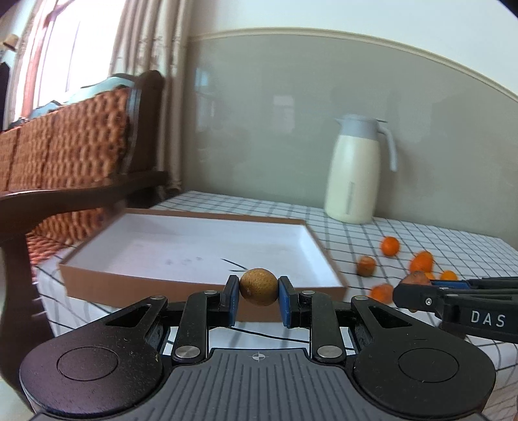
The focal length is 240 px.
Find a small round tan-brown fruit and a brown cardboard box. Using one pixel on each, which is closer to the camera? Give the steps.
Small round tan-brown fruit: pixel (258, 284), depth ~ 13.6 cm
Brown cardboard box: pixel (175, 255), depth ~ 35.2 cm
Compare the depths: 13.6 < 35.2
Closer to the camera: small round tan-brown fruit
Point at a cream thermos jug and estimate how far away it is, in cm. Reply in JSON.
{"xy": [353, 180], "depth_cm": 54.2}
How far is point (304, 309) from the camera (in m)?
0.095
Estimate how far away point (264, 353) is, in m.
0.061
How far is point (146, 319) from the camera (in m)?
0.073
